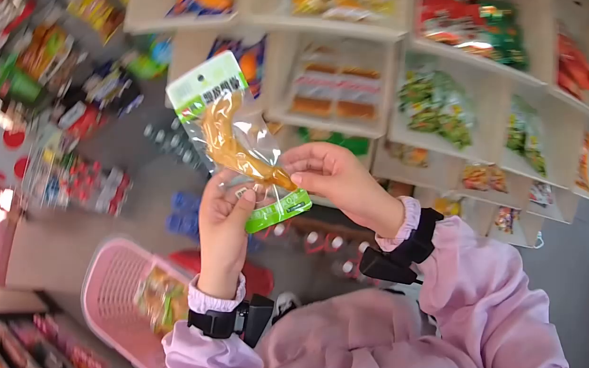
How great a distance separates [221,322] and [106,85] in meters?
0.974

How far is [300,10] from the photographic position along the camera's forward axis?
382 millimetres

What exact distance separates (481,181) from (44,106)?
1.502 m

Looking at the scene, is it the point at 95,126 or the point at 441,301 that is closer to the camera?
the point at 441,301

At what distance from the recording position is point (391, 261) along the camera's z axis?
0.316m

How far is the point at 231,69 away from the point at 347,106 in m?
0.307

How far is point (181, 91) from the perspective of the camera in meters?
0.303

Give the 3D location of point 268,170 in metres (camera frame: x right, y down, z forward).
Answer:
(-0.029, -0.015, 0.325)

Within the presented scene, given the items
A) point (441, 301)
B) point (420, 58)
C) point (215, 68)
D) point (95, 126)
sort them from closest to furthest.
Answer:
point (441, 301) → point (215, 68) → point (420, 58) → point (95, 126)

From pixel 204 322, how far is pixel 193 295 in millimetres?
34

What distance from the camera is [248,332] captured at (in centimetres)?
32.5

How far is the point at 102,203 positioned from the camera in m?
1.332

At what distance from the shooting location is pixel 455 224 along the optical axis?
0.273 metres

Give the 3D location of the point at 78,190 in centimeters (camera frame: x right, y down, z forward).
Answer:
(-108.3, 2.7, 116.8)

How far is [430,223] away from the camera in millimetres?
284

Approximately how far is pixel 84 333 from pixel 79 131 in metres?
1.159

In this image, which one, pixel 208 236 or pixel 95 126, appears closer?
pixel 208 236

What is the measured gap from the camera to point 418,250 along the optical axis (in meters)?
0.287

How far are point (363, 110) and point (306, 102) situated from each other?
4.49 inches

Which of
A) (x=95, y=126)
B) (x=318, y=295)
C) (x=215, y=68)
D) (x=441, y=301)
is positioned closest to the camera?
(x=441, y=301)

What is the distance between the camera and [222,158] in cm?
32.0

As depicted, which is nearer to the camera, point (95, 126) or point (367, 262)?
point (367, 262)

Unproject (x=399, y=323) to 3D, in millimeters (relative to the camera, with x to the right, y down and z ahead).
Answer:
(167, 214, 394)
